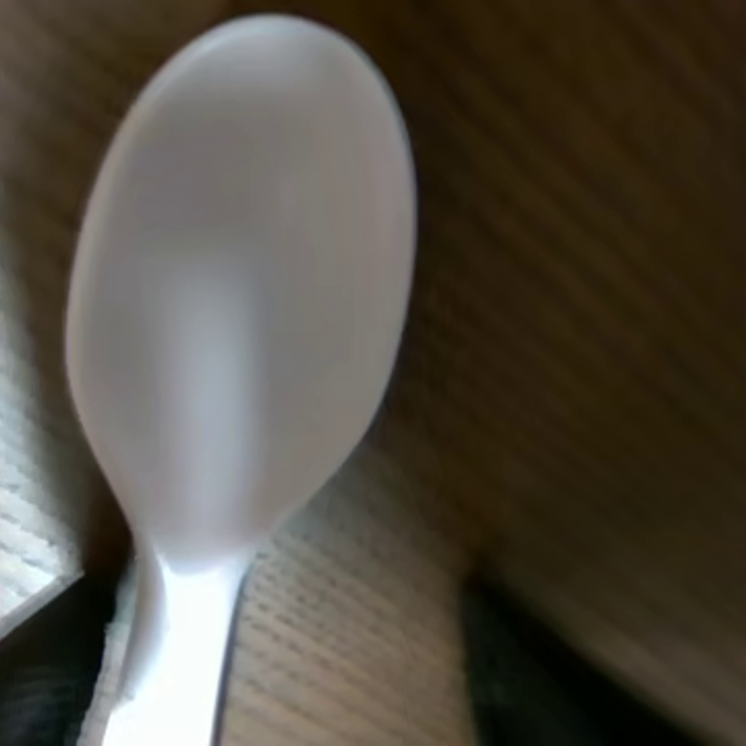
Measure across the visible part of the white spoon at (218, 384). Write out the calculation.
True size ≈ 3.4 cm
Endpoints: (67, 359), (373, 410)
Apparent size = √((373 − 67)² + (410 − 359)²) = 310 px
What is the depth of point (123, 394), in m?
0.072
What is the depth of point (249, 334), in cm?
6.9
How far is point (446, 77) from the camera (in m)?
0.066
